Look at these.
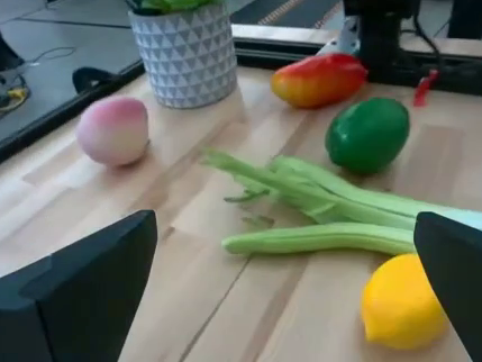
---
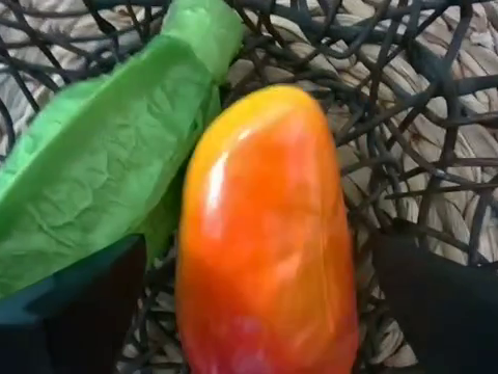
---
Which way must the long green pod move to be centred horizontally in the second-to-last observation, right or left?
left

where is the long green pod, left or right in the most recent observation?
left

